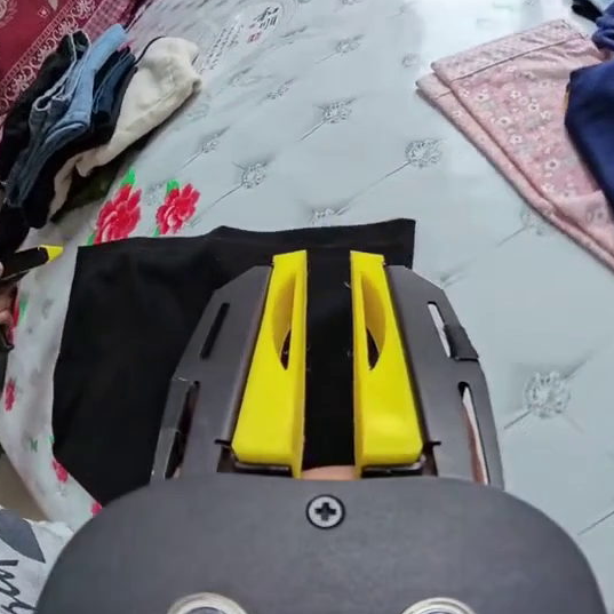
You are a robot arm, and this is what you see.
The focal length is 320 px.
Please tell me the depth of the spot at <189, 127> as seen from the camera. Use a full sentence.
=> In this image, the depth of the spot at <189, 127> is roughly 0.49 metres.
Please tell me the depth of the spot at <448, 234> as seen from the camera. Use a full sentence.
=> In this image, the depth of the spot at <448, 234> is roughly 0.26 metres.
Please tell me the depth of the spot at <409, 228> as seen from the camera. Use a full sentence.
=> In this image, the depth of the spot at <409, 228> is roughly 0.28 metres.
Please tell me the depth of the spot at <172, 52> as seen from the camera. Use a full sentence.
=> In this image, the depth of the spot at <172, 52> is roughly 0.51 metres.
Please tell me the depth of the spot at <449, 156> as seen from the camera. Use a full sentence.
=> In this image, the depth of the spot at <449, 156> is roughly 0.28 metres.
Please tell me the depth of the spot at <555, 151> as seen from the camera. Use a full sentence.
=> In this image, the depth of the spot at <555, 151> is roughly 0.23 metres.
